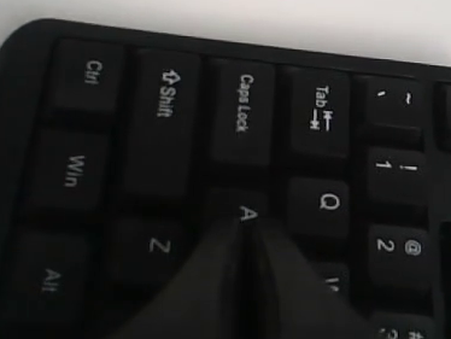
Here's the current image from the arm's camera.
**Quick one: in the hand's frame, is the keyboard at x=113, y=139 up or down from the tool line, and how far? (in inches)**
0.8 up

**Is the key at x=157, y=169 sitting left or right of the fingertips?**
left

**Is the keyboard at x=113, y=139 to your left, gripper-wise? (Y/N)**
Y

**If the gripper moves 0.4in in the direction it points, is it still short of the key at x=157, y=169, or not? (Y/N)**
Y

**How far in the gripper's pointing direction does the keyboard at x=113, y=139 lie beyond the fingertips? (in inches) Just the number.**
1.2

